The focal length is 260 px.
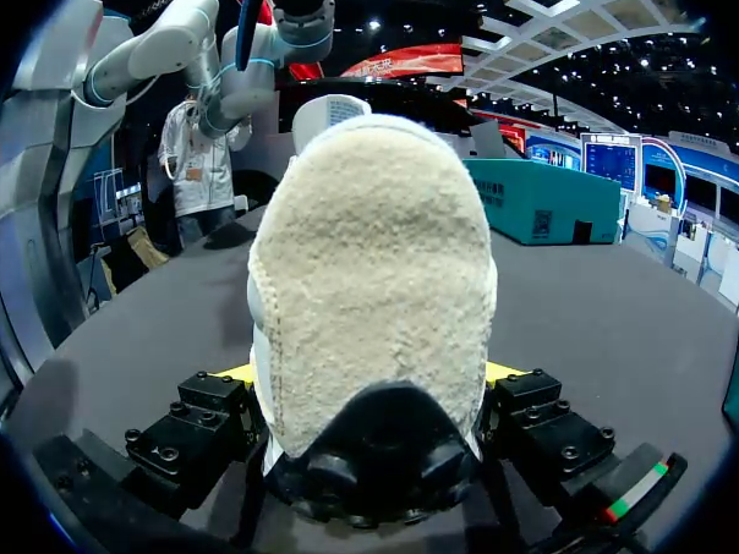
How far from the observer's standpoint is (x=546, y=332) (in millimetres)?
170

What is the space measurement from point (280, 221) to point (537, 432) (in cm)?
8.3

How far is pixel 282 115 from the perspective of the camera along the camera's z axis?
2202mm

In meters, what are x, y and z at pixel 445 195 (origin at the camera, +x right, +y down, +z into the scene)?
(0.016, -0.017, 0.050)

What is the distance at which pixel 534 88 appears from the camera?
392.1 centimetres

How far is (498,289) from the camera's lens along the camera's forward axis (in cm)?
24.2

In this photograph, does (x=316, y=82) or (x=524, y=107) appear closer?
(x=316, y=82)

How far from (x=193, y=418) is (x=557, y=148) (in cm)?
700.6

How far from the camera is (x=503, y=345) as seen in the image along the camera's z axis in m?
0.164

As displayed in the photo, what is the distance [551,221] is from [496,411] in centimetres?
41.1

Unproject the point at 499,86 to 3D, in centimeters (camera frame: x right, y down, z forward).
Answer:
(293.3, -424.5, 409.6)

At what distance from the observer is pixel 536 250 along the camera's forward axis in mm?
350

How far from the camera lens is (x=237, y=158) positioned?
2.197 metres

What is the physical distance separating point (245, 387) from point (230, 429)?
0.063 ft

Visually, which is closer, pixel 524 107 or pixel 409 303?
pixel 409 303

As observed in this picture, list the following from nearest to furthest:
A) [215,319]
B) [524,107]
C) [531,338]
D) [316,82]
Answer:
[531,338] → [215,319] → [316,82] → [524,107]

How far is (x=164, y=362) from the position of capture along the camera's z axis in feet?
0.471

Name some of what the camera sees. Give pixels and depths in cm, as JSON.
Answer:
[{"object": "sneaker", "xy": [371, 257], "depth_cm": 5.1}]
